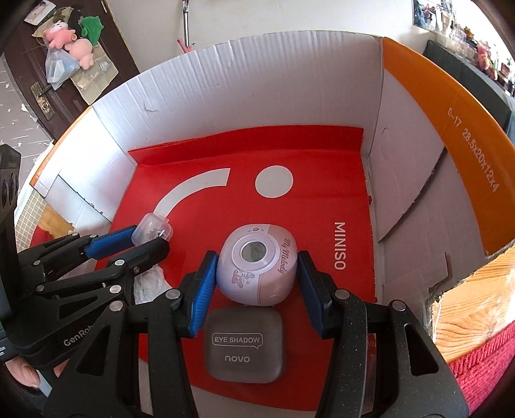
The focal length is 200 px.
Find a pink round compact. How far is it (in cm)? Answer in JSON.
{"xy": [256, 267], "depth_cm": 9.8}
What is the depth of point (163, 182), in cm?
19.5
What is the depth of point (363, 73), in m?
0.096
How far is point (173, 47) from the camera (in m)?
0.869
